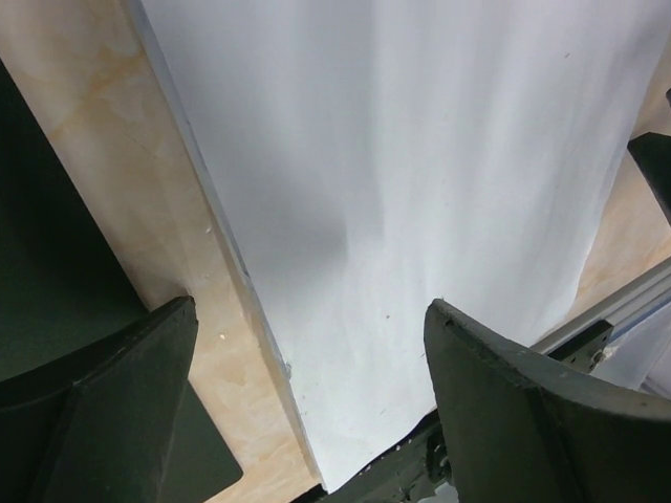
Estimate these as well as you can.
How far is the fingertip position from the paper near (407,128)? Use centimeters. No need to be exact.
Roughly 7 cm.
